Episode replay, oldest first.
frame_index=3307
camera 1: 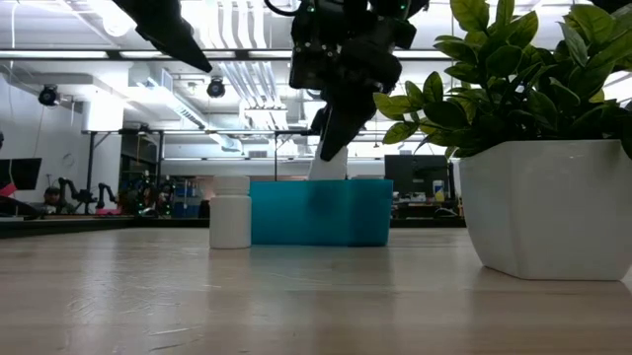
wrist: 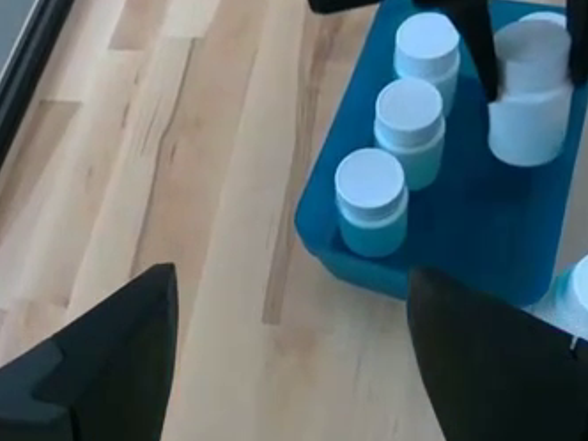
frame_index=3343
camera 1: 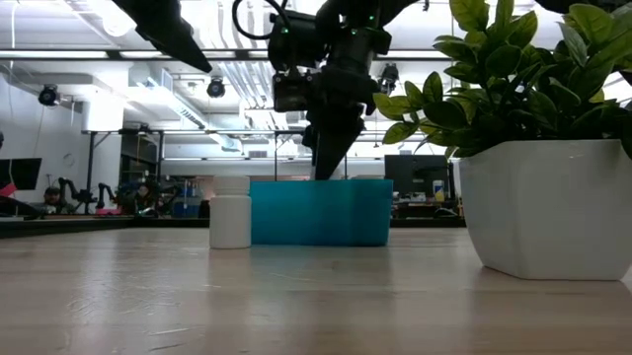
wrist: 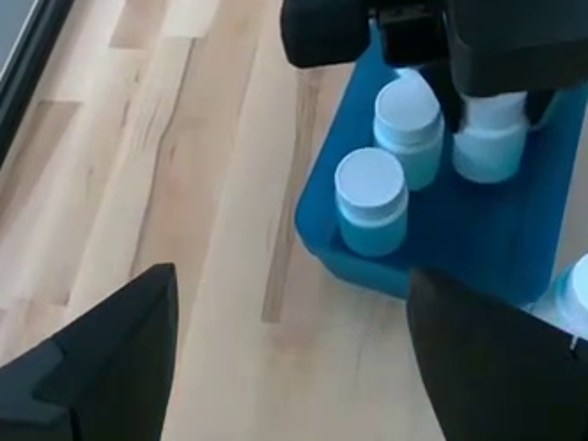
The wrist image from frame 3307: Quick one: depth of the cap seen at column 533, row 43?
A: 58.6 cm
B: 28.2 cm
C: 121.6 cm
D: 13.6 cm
B
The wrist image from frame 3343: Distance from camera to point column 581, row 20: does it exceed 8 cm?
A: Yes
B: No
A
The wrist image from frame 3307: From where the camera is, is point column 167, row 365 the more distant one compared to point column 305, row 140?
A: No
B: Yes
A
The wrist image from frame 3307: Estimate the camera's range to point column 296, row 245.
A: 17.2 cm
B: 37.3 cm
B
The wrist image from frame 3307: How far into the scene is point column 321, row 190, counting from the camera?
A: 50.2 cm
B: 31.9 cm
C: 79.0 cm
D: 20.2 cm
B
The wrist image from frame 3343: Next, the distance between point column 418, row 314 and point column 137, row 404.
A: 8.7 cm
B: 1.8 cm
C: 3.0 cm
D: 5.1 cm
D
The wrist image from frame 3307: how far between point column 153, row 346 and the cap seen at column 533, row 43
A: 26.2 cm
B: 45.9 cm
A
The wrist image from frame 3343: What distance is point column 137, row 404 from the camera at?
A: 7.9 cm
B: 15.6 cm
A
